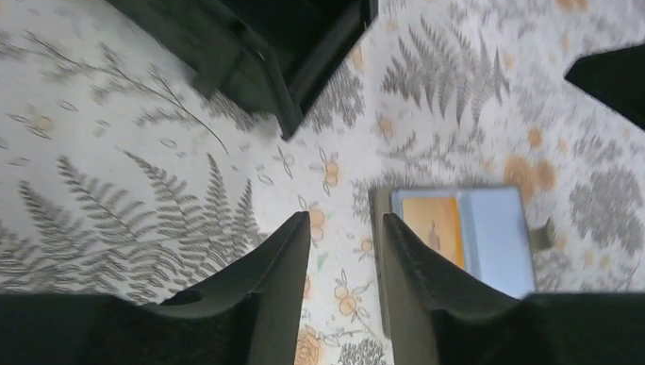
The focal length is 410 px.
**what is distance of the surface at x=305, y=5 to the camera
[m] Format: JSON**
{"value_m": 0.292}

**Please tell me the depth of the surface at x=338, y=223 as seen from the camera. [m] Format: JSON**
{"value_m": 0.274}

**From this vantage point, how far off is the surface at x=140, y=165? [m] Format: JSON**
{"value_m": 0.228}

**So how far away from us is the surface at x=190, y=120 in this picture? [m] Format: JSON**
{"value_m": 0.244}

